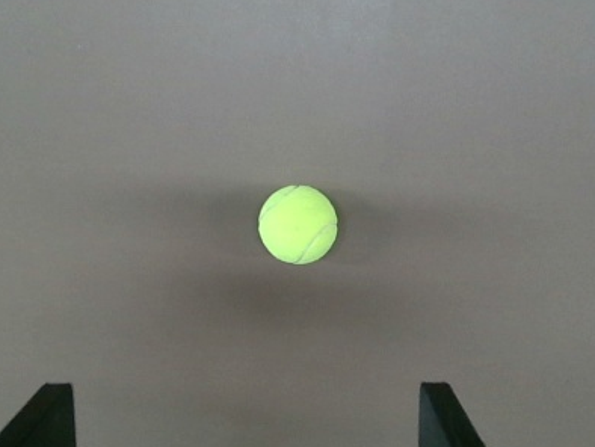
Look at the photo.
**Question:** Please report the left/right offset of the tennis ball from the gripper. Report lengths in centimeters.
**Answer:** right: 2.1 centimeters

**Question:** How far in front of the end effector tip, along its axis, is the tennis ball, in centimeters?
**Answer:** 30.9 centimeters

